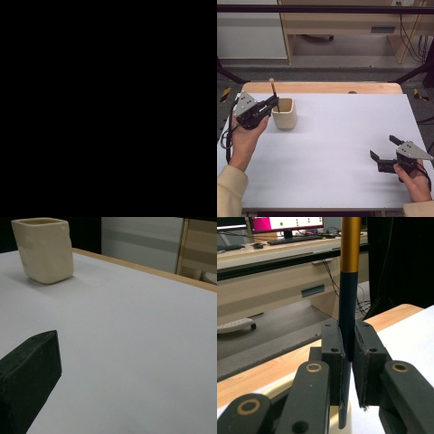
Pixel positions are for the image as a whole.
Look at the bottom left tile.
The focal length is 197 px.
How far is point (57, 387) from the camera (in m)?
0.187
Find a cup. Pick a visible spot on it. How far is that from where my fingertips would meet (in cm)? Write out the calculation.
Where the fingertips would meet: pixel (148, 336), depth ≈ 11.2 cm
Cup: pixel (45, 248), depth ≈ 34.4 cm
Forward = object depth - fingertip depth = 34.4 - 11.2 = 23.2 cm
Right of the fingertips ≈ -16.3 cm
Down from the fingertips ≈ -14.2 cm
Total distance = √(forward² + right² + down²) = √(23.2² + (-16.3)² + (-14.2)²) = 31.7 cm
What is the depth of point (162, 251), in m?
1.501
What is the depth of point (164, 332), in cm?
27.1
